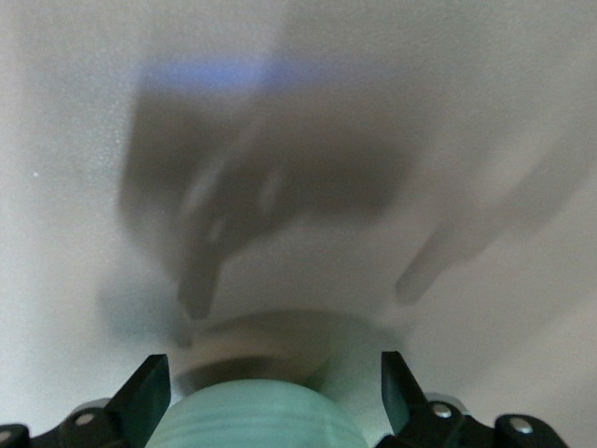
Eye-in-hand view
**How far off is the green bowl at [256, 420] from whoever took this picture? Reply in plain English.**
The range from the camera to the green bowl at [256, 420] is 14.8 cm.

**Distance, the green bowl at [256, 420] to pixel [71, 238]? Reply in plain English.**
The direct distance between the green bowl at [256, 420] and pixel [71, 238] works out to 10.2 cm.

**Work out how far pixel [380, 385] is from the camera's viewpoint. Reply in plain English.**
Along the camera's viewing axis, pixel [380, 385] is 20.3 cm out.

**Please tell me the depth of pixel [53, 381] as seen from the camera. Reply in plain English.**
Pixel [53, 381] appears at a camera distance of 18.4 cm.

**In this photo, does pixel [536, 238] lie less than 7 cm from the point the shot was taken from? Write 1 for yes and 0 for no.**
0

**Which has the lower depth value, pixel [575, 30] or pixel [142, 286]? Reply in plain English.**
Comparing pixel [575, 30] with pixel [142, 286], the nearer to the camera is pixel [575, 30].

**By how much does the camera's distance to pixel [71, 238] exceed its distance to pixel [139, 105]? Reply in plain English.**
Subtracting the depth of pixel [139, 105] from that of pixel [71, 238] gives 2.7 cm.

**What distance separates pixel [142, 286] from pixel [575, 30]? Reply in plain English.**
The Euclidean distance from pixel [142, 286] to pixel [575, 30] measures 16.9 cm.

